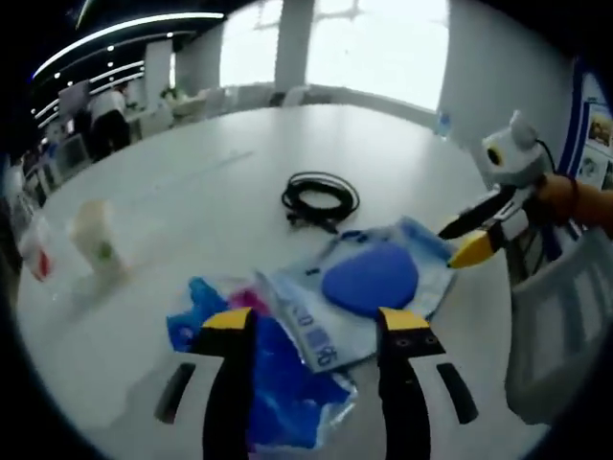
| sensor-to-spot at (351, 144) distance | 561 mm |
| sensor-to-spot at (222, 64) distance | 2881 mm |
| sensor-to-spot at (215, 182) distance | 319 mm |
